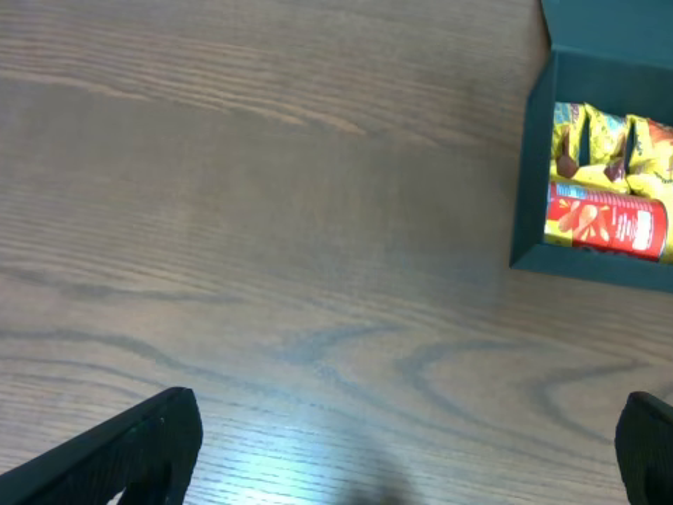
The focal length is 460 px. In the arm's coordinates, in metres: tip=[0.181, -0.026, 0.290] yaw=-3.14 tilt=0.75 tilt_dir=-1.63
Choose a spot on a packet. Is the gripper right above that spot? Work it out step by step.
Packet: at (659, 146)
Where the gripper would land: (383, 395)
Gap right in the image ≈ 0.249 m
Gap up in the image ≈ 0.222 m
Image right, in the arm's axes = (cos(yaw), sin(yaw)) = (cos(-3.14), sin(-3.14)) = (-1.000, -0.002)
Image up, in the arm's axes = (-sin(yaw), cos(yaw)) = (0.002, -1.000)
Move = gap right × image right + gap up × image up = 0.249 × (-1.000, -0.002) + 0.222 × (0.002, -1.000) = (-0.249, -0.222) m
Target = tip + move = (0.181, -0.026) + (-0.249, -0.222) = (-0.068, -0.248) m
Length of the move = √((-0.249)² + (-0.222)²) = 0.334 m
Lined up (within 0.02 m)? 0.334 ≥ 0.02, so no
